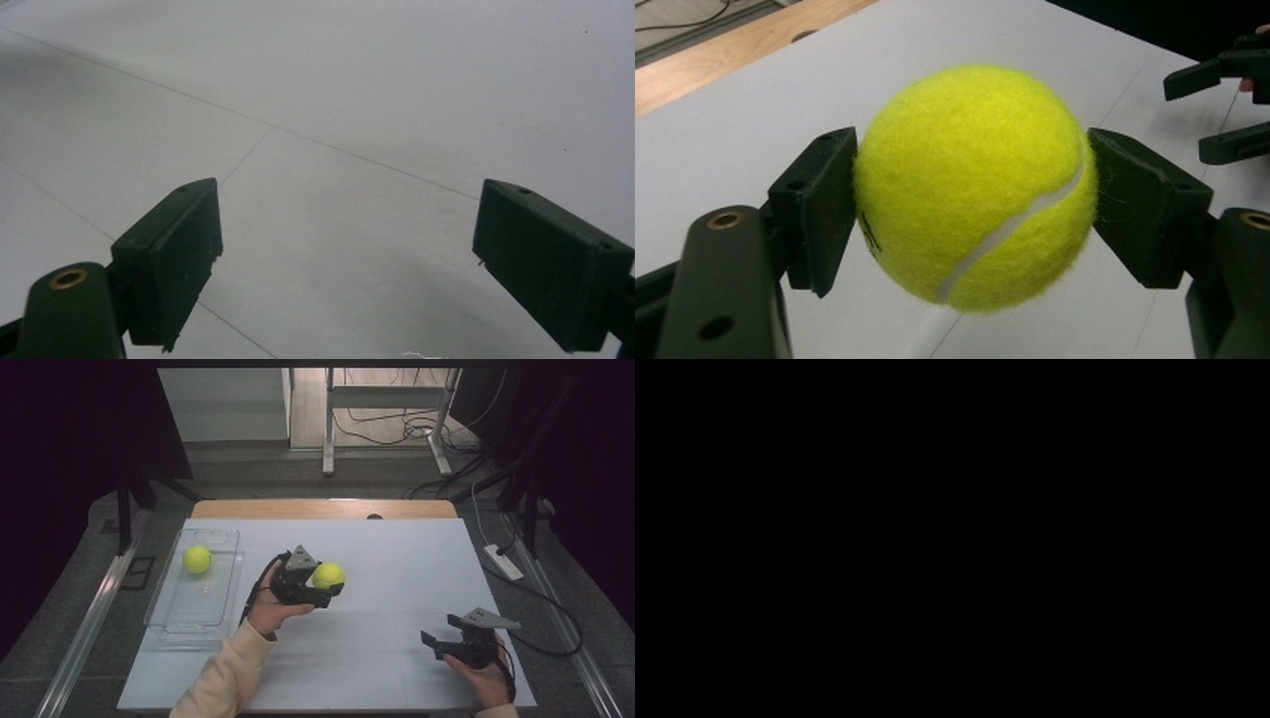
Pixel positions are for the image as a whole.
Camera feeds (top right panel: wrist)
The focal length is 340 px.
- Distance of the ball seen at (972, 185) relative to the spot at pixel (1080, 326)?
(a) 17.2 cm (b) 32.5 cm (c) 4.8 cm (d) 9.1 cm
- (a) 17.2 cm
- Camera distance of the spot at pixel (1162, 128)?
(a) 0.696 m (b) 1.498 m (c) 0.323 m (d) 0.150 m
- (c) 0.323 m
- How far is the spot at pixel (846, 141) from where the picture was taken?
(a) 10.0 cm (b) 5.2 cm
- (a) 10.0 cm
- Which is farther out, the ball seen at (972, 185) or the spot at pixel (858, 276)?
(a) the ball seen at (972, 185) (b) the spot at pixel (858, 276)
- (b) the spot at pixel (858, 276)
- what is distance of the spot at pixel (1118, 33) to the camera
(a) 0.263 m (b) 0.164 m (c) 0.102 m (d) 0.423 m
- (d) 0.423 m
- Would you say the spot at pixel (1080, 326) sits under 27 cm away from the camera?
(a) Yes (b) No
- (a) Yes
